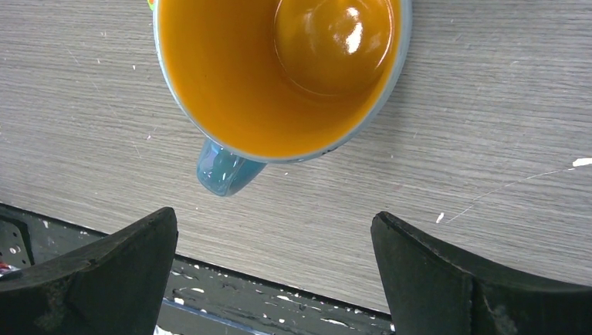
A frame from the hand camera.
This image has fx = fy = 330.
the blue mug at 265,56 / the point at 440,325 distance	6.2 inches
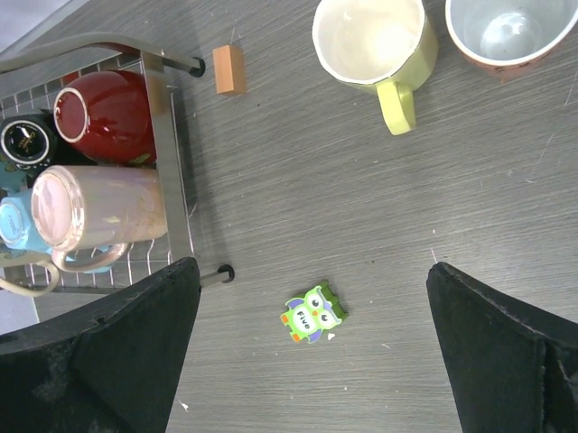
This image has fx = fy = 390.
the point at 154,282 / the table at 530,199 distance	13.2 inches
